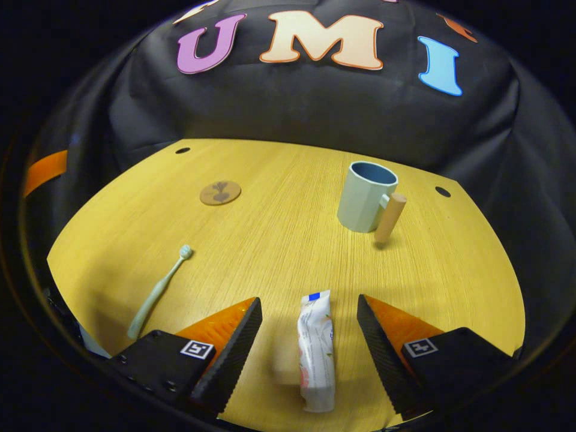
What's the distance between the spot at (405, 179) and the cup @ (367, 197)?
A) 48 centimetres B) 74 centimetres C) 31 centimetres

C) 31 centimetres

Is the bench @ (278, 239) nearer to the point the photo was taken from than the tube @ (317, 351)?
A) No B) Yes

A) No

Between the cup @ (367, 197) and the spot at (407, 235), which is nearer the lens?
A) the spot at (407, 235) B) the cup @ (367, 197)

B) the cup @ (367, 197)

Compute the norm of the vector from the tube @ (317, 351) to the bench @ (278, 239).
A) 11 centimetres B) 18 centimetres

B) 18 centimetres

